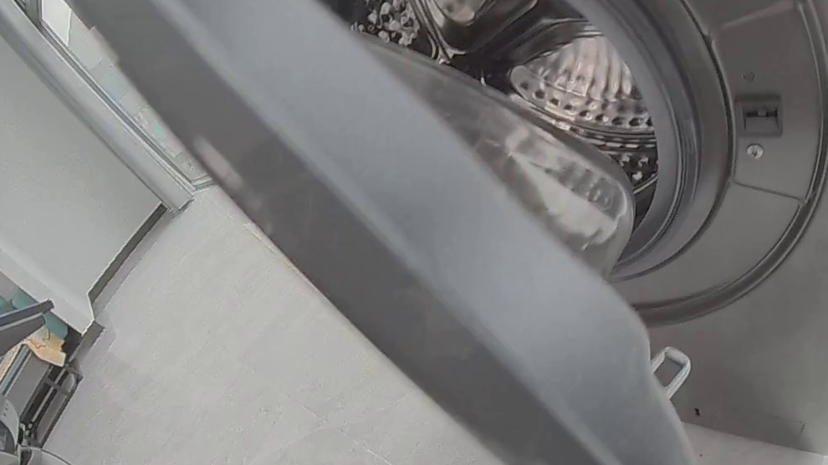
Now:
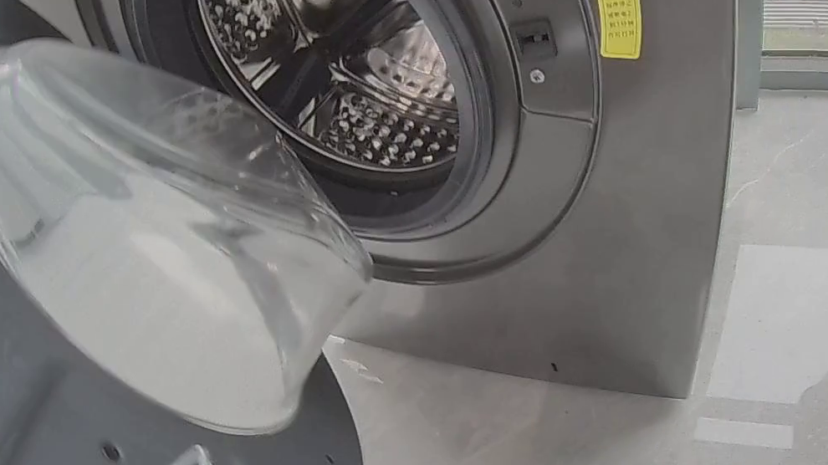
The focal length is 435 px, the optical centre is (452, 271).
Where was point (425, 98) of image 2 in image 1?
[583, 121]
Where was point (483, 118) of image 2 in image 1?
[686, 181]
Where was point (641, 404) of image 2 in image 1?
[779, 455]
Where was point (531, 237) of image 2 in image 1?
[708, 296]
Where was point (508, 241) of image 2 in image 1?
[682, 297]
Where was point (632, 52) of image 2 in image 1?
out of view
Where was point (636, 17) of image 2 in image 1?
out of view
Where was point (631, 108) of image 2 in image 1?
out of view
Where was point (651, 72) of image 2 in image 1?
out of view
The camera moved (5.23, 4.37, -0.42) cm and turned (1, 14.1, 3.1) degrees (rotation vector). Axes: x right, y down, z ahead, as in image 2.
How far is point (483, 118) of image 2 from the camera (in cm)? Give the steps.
Match in image 1: (686, 181)
Lens distortion: too large to triangulate
Depth by eye ~ 26.6 cm
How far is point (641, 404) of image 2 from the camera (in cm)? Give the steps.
Match in image 1: (779, 455)
Lens distortion: too large to triangulate
Depth by eye ~ 52.0 cm
